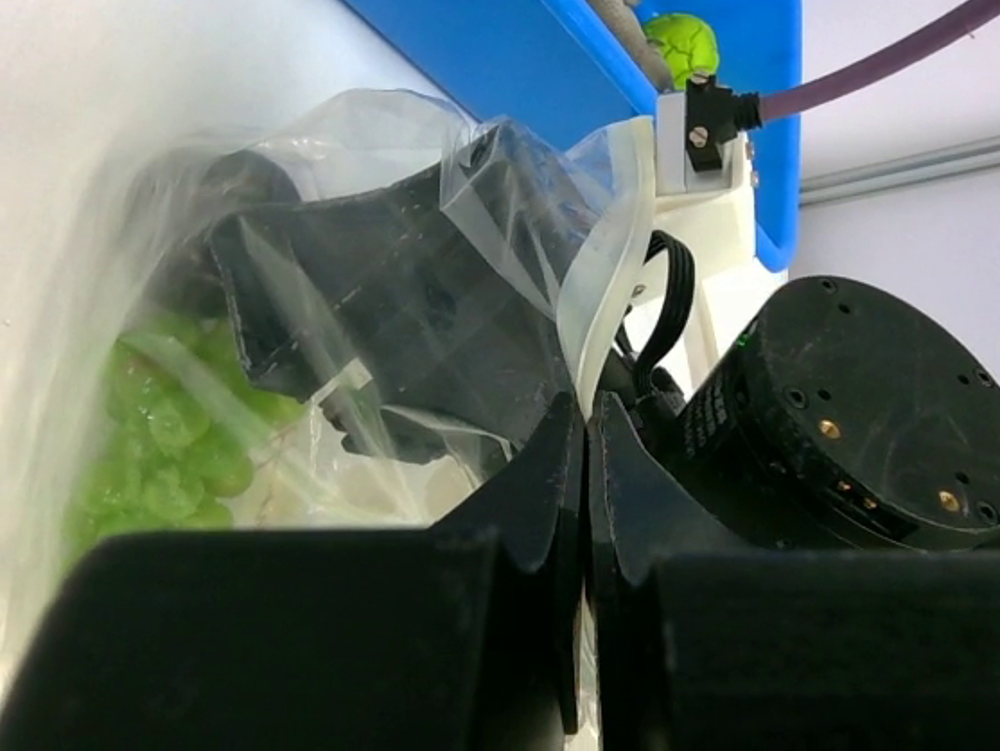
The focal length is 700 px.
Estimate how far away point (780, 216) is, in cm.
51.9
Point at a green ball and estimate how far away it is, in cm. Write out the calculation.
Pixel: (683, 36)
Edges: (664, 56), (711, 29)
Apparent size = sqrt((711 - 664)^2 + (56 - 29)^2) = 54 px
Real size: about 4.6 cm
Distance from the camera = focal length * real size / apparent size = 700 * 4.6 / 54 = 59.6 cm
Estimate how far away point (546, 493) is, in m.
0.091
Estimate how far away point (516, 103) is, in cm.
39.7
